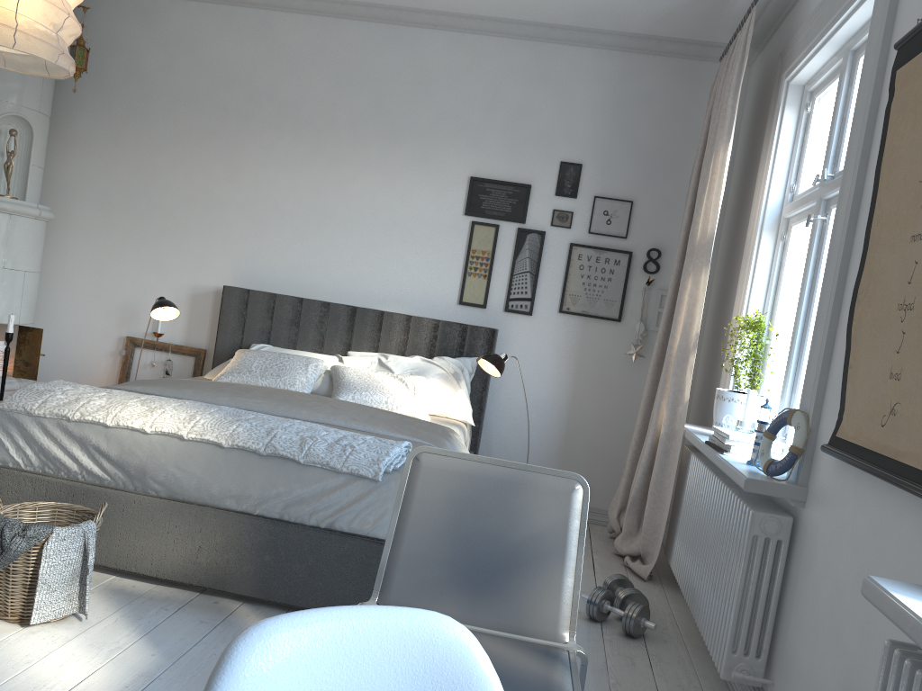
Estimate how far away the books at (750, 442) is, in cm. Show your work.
Opposite edges: (710, 437), (787, 441)
Physical size ≈ 28.9 cm
Size in the image = √((787 - 710)² + (441 - 437)²) = 77 px
Focal length ≈ 800 px
Depth = focal length · physical size / size in the image = 800 · 28.9 / 77 = 300.3 cm
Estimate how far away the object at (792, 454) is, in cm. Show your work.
Opposite edges: (793, 408), (773, 478)
Physical size ≈ 23.0 cm
Size in the image = √((793 - 773)² + (478 - 408)²) = 73 px
Depth = focal length · physical size / size in the image = 800 · 23.0 / 73 = 252.1 cm
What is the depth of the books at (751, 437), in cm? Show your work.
Opposite edges: (710, 434), (794, 436)
Physical size ≈ 31.7 cm
Size in the image = √((794 - 710)² + (436 - 434)²) = 84 px
Depth = focal length · physical size / size in the image = 800 · 31.7 / 84 = 301.9 cm
